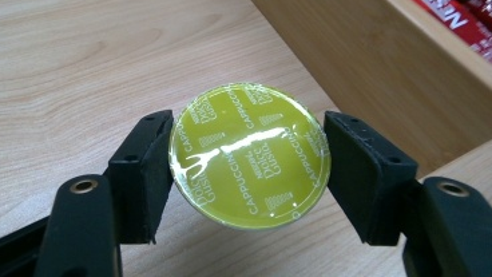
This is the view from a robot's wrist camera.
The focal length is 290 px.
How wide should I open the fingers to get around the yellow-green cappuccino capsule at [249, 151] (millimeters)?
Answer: Around 46 millimeters, I'd say.
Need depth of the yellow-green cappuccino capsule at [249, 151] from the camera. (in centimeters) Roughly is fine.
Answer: Estimated at 8 centimeters.
